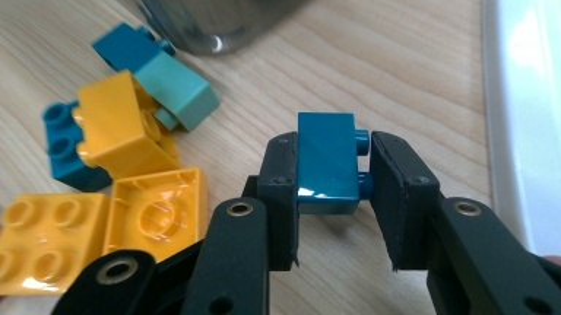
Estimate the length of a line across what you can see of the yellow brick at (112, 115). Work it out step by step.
Physical size ≈ 3.7 cm
Opposite edges: (99, 80), (136, 175)
Size in pixels = √((136 - 99)² + (175 - 80)²) = 102 px
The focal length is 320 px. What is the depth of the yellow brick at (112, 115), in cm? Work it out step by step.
Depth = focal length × physical size / size in pixels = 320 × 3.7 / 102 = 11.6 cm
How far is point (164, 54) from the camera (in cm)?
14.0
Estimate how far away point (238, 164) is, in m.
0.130
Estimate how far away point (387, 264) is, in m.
0.109
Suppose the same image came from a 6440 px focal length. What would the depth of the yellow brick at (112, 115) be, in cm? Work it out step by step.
Depth = focal length × physical size / size in pixels = 6440 × 3.7 / 102 = 233.6 cm
